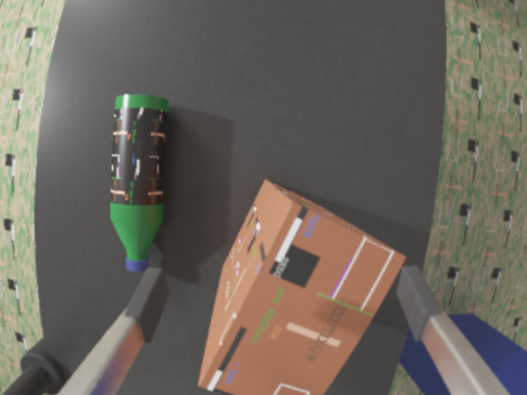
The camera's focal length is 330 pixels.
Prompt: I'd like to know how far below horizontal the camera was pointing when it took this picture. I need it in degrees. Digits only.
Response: 84

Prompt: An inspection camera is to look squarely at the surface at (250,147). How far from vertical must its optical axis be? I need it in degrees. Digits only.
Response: 0

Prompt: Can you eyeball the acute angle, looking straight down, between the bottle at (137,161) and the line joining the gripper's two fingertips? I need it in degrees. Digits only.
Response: 86

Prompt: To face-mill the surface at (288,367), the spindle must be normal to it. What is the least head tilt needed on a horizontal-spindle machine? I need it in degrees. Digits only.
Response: 90

